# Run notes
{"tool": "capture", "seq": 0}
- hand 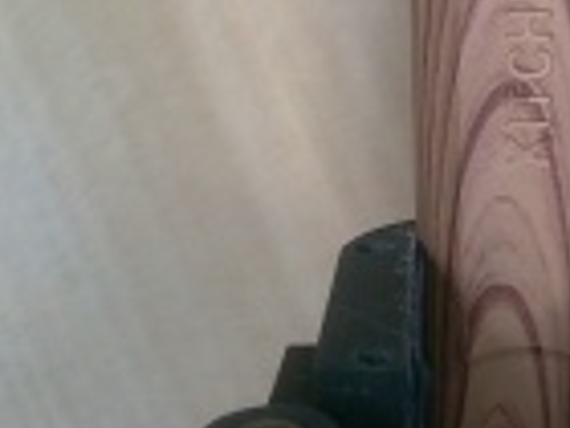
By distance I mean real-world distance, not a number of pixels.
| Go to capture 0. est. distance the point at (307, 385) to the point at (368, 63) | 6 cm |
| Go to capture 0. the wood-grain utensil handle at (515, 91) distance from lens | 9 cm |
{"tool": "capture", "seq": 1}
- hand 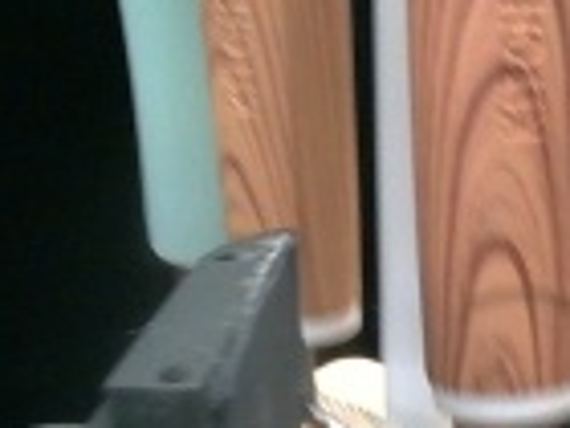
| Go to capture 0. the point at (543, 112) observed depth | 9 cm |
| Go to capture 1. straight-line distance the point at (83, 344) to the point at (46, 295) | 10 cm |
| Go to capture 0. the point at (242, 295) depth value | 13 cm |
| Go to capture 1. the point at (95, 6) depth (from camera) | 125 cm |
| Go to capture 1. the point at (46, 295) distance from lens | 130 cm |
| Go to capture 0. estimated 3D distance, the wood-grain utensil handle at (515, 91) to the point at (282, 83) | 5 cm |
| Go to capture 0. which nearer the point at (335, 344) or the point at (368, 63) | the point at (335, 344) |
